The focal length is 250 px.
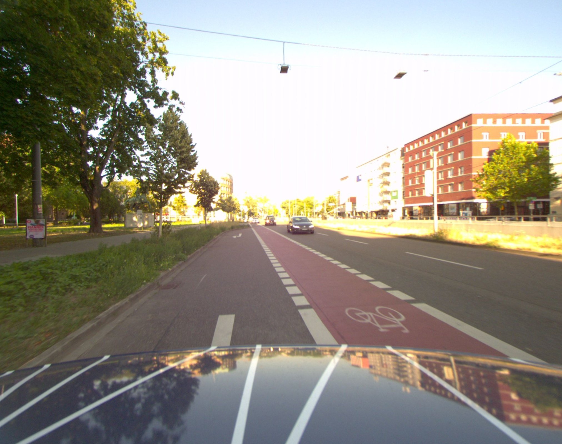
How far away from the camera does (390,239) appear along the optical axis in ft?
51.4

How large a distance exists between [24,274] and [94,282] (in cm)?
177

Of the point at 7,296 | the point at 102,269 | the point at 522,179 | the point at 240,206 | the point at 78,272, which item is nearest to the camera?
the point at 7,296

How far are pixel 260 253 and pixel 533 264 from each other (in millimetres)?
8993

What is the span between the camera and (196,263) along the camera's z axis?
934cm

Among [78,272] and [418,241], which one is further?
[418,241]

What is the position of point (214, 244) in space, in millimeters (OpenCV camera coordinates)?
(-4236, 1436, 15462)

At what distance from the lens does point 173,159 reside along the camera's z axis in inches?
476

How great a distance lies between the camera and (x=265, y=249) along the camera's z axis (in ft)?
41.6

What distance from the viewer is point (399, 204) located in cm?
7469

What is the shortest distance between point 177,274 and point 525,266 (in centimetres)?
1009

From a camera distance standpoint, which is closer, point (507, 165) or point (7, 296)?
point (7, 296)

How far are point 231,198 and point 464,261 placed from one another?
50.1m

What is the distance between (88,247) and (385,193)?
82521 millimetres

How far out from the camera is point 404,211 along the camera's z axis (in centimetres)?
7400

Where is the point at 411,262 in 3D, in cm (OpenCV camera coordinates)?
(419, 132, 868)

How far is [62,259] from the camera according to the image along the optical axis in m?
8.21

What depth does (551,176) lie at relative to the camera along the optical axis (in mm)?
34354

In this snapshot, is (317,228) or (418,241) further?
(317,228)

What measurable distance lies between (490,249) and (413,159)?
65657 millimetres

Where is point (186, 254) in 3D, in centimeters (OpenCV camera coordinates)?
(-380, 130, 978)

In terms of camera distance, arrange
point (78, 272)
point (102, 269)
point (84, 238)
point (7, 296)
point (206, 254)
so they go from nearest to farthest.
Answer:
1. point (7, 296)
2. point (78, 272)
3. point (102, 269)
4. point (206, 254)
5. point (84, 238)

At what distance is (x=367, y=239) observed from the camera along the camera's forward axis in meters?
16.0
